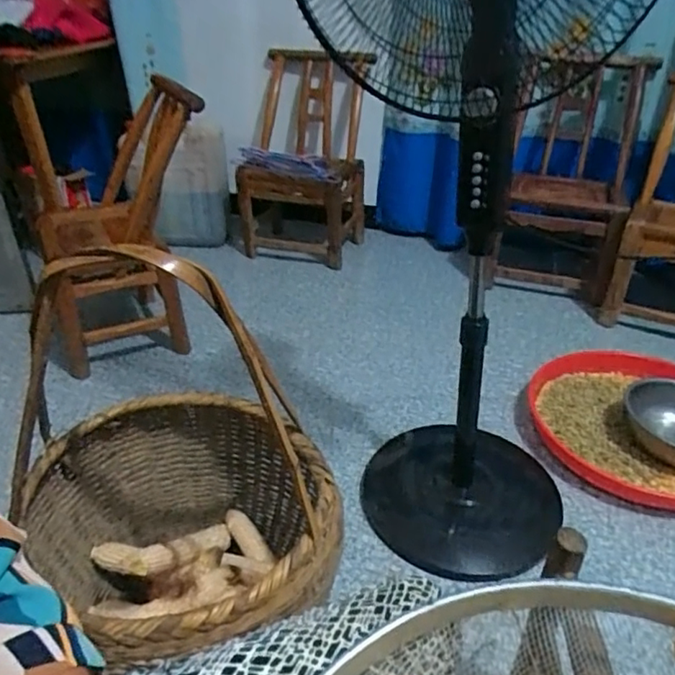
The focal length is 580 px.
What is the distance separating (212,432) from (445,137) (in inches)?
45.71

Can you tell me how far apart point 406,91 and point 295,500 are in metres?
0.597

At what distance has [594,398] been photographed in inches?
49.47

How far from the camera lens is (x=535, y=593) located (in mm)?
472

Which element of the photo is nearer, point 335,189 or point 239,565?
point 239,565

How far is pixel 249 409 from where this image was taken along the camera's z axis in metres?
0.813

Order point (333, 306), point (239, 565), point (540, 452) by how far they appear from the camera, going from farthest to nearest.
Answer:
point (333, 306) > point (540, 452) > point (239, 565)

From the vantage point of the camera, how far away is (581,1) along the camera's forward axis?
0.559 m

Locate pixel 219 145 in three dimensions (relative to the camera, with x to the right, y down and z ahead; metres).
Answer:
(-0.330, -0.540, 1.614)

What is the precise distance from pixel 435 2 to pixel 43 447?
0.675m

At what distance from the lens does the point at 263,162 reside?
1657 mm

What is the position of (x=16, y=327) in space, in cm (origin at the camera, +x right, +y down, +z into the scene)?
(-81.7, -2.5, 146.5)

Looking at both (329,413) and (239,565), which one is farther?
(329,413)

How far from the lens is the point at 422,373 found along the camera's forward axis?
4.472 feet

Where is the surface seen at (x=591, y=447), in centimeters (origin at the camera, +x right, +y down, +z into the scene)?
(50.5, 21.9, 114.2)

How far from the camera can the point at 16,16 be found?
57.96 inches

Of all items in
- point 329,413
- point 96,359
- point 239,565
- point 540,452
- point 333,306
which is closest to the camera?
point 239,565

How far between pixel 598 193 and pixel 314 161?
786 mm

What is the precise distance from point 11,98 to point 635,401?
5.505 feet

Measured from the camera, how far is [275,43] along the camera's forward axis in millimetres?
1584

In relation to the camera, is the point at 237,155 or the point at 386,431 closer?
the point at 386,431

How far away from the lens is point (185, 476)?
0.909 metres

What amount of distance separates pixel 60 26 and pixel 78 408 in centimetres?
102.1
